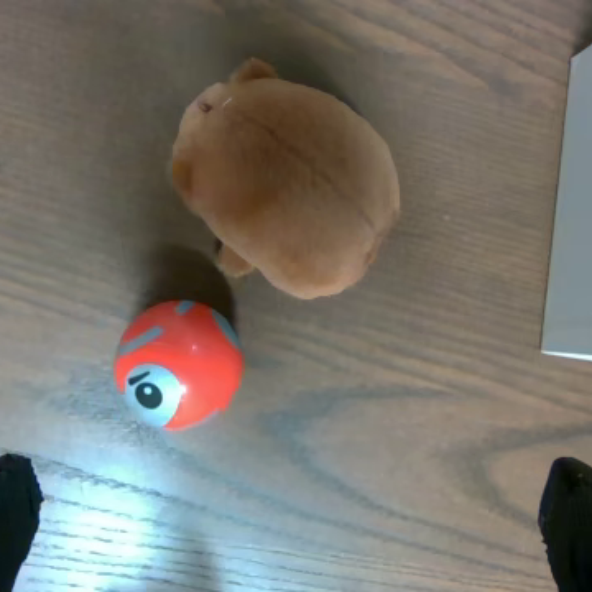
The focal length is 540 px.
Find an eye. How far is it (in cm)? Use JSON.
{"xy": [155, 388], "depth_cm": 22.3}
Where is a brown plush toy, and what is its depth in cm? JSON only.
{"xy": [283, 166], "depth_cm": 21.5}
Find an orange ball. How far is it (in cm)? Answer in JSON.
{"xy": [181, 364], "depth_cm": 22.3}
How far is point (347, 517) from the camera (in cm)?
29.1
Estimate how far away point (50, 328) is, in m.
0.270
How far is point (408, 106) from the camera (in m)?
0.310
